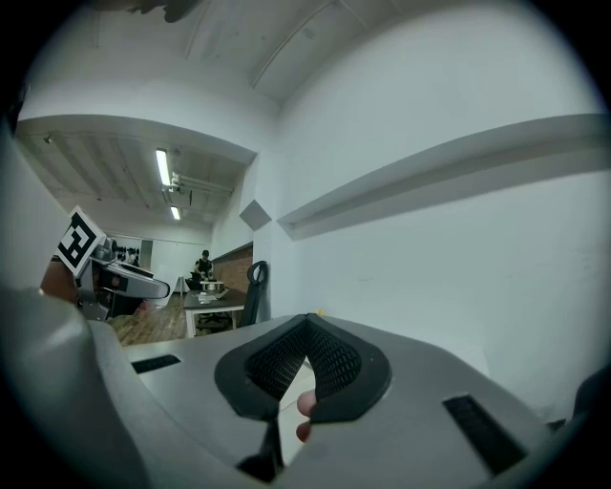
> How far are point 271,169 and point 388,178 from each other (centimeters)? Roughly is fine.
Roughly 93 centimetres
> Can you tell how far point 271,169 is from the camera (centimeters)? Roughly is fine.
Roughly 112 centimetres
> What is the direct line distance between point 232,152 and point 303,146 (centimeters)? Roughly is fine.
Roughly 69 centimetres
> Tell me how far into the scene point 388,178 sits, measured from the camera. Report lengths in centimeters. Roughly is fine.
Roughly 55 centimetres
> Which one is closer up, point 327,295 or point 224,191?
Point 327,295
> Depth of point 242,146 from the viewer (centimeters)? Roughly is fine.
Roughly 105 centimetres
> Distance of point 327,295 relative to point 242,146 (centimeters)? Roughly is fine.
Roughly 135 centimetres
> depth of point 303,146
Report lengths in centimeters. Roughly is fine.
Roughly 90 centimetres
